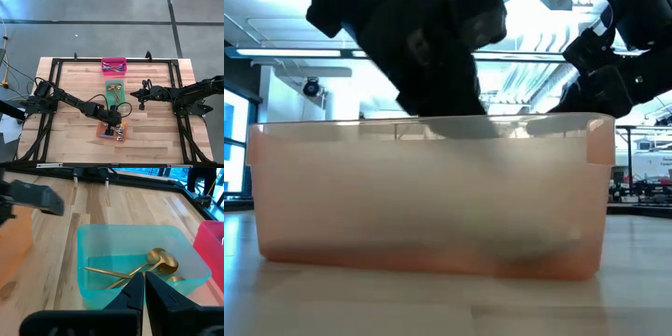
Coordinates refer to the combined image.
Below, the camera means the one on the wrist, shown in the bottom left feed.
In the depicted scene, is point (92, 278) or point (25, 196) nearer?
point (25, 196)

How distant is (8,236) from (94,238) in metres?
0.12

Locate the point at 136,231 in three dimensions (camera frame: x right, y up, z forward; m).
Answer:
(0.046, 0.038, 0.276)

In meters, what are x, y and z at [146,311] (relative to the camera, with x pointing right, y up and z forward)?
(0.052, -0.089, 0.223)

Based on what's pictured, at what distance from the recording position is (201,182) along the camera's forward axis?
292.5 cm

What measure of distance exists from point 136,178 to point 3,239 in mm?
551

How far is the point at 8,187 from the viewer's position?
0.493 feet

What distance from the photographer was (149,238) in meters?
0.29

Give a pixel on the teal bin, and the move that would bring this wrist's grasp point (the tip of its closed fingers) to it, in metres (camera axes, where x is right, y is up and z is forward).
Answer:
(94, 242), offset (-0.053, 0.036, 0.168)

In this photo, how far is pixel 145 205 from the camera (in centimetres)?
48.6

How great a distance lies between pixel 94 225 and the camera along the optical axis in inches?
9.96

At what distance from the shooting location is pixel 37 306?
0.720ft

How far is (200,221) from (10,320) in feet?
1.68

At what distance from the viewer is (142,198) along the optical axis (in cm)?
51.5

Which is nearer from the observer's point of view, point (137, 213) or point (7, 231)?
point (7, 231)

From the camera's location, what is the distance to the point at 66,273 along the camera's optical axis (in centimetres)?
26.3

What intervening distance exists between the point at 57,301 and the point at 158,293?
0.19 metres
